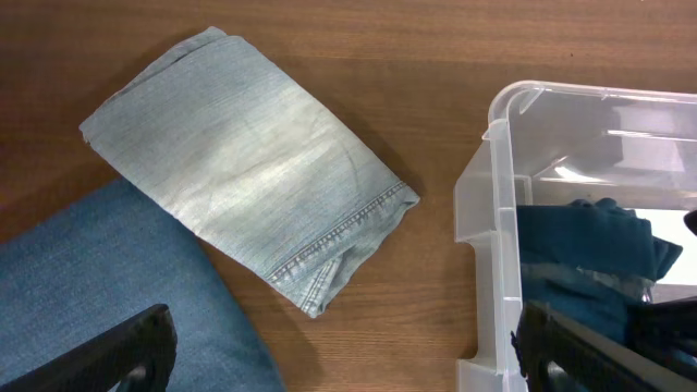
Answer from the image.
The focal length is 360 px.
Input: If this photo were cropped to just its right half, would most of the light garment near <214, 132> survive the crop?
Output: no
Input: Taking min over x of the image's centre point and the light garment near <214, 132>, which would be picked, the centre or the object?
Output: the object
